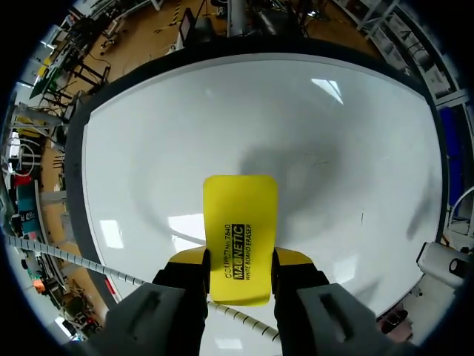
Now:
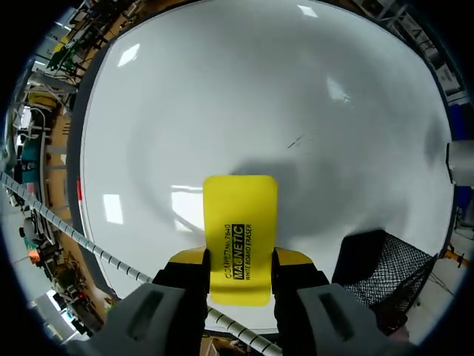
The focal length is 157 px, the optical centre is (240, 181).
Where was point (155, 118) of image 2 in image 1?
hidden
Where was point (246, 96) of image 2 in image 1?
hidden
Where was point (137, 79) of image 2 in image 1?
[139, 217]
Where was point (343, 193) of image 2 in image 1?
hidden
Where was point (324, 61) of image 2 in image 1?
[332, 201]
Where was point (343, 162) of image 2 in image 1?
hidden
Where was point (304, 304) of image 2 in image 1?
on the gripper
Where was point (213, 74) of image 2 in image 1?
hidden
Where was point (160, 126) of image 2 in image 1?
hidden
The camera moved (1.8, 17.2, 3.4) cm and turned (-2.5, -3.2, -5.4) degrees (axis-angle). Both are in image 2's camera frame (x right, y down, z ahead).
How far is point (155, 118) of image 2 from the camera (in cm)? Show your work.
Match in image 1: hidden, so can't triangulate
Depth by eye ≈ 14.9 cm
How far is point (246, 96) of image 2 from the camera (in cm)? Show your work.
Match in image 1: hidden, so can't triangulate
Depth by eye ≈ 13.8 cm
